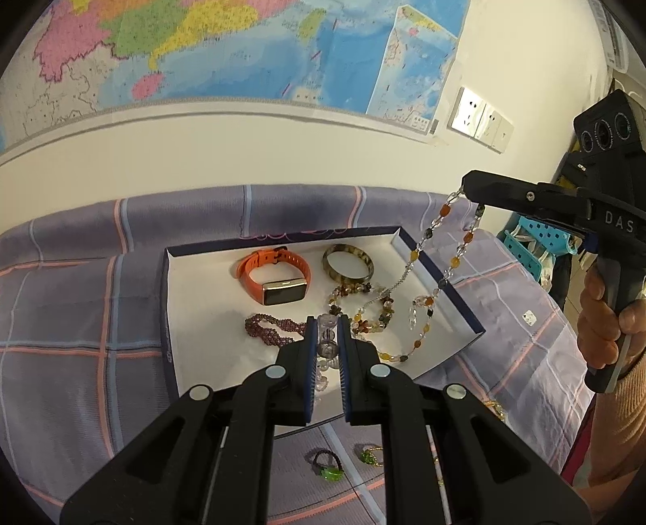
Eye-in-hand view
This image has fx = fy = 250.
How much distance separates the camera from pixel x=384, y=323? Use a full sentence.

The depth of pixel x=384, y=323 is 23.8 cm.

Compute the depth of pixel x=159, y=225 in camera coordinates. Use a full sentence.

Seen from the camera, pixel x=159, y=225 lies at a depth of 25.1 cm.

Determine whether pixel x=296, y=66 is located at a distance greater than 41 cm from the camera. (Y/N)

N

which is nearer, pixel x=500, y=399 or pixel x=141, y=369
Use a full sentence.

From the camera's viewpoint, the closer of pixel x=500, y=399 and pixel x=141, y=369 is pixel x=141, y=369.

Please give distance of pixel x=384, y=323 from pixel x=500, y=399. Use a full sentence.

A straight line from pixel x=384, y=323 to pixel x=500, y=399 would be 17.1 cm long.

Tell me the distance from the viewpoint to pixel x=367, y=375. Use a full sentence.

From where the picture was taken, pixel x=367, y=375 is about 7.6 cm away.

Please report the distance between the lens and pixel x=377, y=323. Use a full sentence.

Pixel x=377, y=323 lies at roughly 23.4 cm from the camera.

